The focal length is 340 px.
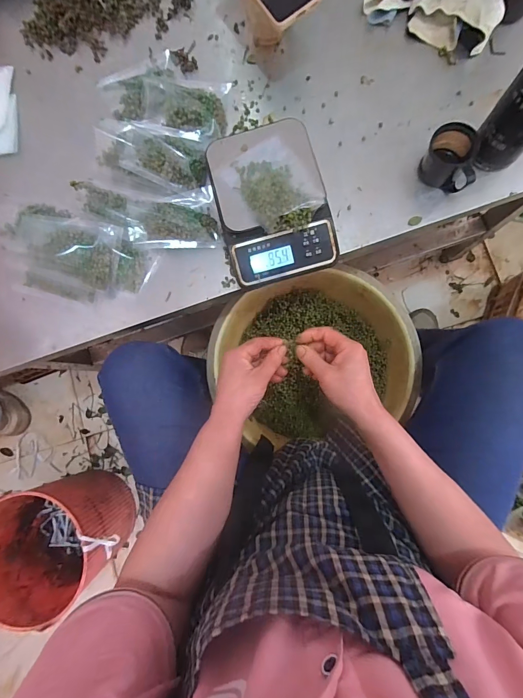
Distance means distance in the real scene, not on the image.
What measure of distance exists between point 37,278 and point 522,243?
1156mm

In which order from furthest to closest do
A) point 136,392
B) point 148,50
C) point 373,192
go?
point 148,50
point 373,192
point 136,392

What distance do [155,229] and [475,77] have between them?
0.538 meters

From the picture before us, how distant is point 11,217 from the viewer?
0.537 meters

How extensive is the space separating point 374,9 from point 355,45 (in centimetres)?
5.9

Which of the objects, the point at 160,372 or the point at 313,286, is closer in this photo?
the point at 160,372

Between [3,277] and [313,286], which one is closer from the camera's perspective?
[3,277]

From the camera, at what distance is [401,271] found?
3.148 ft

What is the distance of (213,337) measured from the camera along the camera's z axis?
25.00 inches

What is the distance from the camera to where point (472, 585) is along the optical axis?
0.301 meters

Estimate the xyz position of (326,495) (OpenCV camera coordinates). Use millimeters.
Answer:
(81, 182, 429)

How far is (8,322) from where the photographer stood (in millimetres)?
545

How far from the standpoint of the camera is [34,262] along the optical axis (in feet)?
1.625

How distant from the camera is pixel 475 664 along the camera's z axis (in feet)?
0.686

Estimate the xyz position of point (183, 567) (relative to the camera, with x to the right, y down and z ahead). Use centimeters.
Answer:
(-8.2, 22.9, 36.1)

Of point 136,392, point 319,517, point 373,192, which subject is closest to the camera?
point 319,517

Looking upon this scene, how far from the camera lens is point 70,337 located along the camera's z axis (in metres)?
0.545

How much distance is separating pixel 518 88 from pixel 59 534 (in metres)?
1.245

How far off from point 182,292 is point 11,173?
0.345 metres

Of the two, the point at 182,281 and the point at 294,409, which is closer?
the point at 182,281

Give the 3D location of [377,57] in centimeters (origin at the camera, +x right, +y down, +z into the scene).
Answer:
(18.6, -46.5, 55.0)

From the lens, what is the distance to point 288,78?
561 mm

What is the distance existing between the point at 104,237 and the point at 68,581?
2.816 ft
